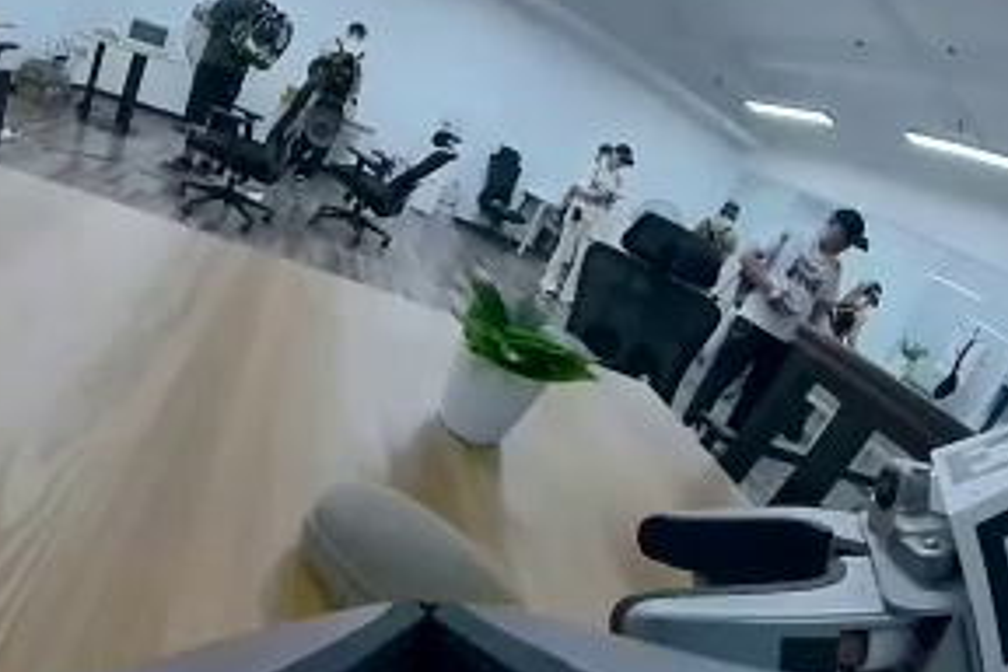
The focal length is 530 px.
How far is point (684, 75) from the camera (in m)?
5.409
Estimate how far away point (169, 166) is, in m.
3.585
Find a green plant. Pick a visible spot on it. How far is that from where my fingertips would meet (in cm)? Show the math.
Where the fingertips would meet: pixel (479, 583), depth ≈ 11.0 cm
Green plant: pixel (505, 334), depth ≈ 48.5 cm
Forward = object depth − fingertip depth = 48.5 − 11.0 = 37.5 cm
Right of the fingertips ≈ 5.0 cm
Down from the fingertips ≈ -5.9 cm
Straight-line distance = √(forward² + right² + down²) = √(37.5² + 5.0² + (-5.9)²) = 38.3 cm
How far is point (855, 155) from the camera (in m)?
4.855
